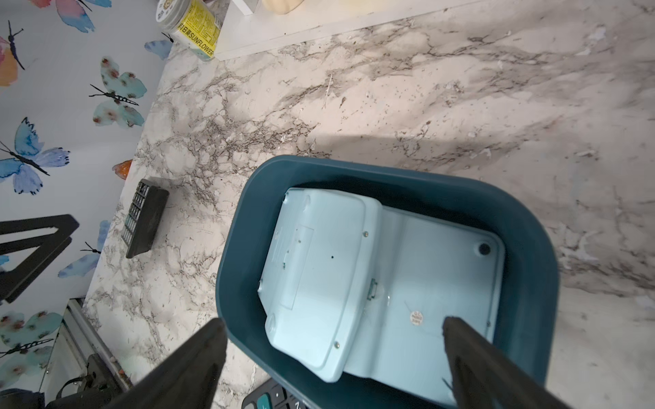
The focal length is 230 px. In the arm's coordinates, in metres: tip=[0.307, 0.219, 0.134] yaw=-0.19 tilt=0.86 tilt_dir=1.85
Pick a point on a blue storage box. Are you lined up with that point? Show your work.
Blue storage box: pixel (467, 202)
Going straight down, the gripper lands at: (382, 309)
Gap right in the image: about 0.061 m
Gap up in the image: about 0.068 m
Image right, in the arm's axes = (cos(yaw), sin(yaw)) = (cos(-0.19), sin(-0.19)) = (0.982, -0.189)
Image up, in the arm's axes = (-sin(yaw), cos(yaw)) = (0.189, 0.982)
Move = gap right * image right + gap up * image up = 0.061 * (0.982, -0.189) + 0.068 * (0.189, 0.982) = (0.073, 0.055) m
Goal = tip + move = (0.307, 0.219) + (0.073, 0.055) = (0.380, 0.274) m
Length of the move = sqrt(0.073^2 + 0.055^2) = 0.091 m
Lined up (within 0.02 m)? 0.091 >= 0.02, so no
